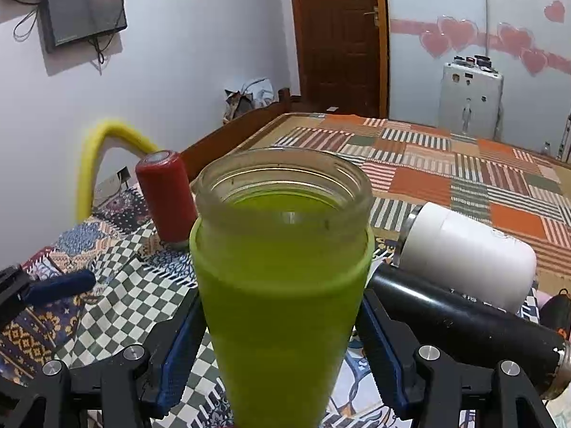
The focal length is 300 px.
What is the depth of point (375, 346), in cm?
9.0
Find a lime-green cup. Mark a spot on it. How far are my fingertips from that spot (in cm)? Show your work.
Where the fingertips would meet: at (280, 304), depth ≈ 12.9 cm
Lime-green cup: at (282, 239), depth ≈ 7.7 cm
Forward = object depth − fingertip depth = 7.7 − 12.9 = -5.2 cm
Right of the fingertips ≈ 0.0 cm
Down from the fingertips ≈ -3.2 cm
Straight-line distance = √(forward² + right² + down²) = √((-5.2)² + 0.0² + (-3.2)²) = 6.1 cm
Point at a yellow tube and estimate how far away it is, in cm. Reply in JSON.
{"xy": [119, 130], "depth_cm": 117.4}
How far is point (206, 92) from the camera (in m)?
1.71
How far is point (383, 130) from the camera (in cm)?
111.9
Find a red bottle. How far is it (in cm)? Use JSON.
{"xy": [161, 172], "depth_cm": 30.5}
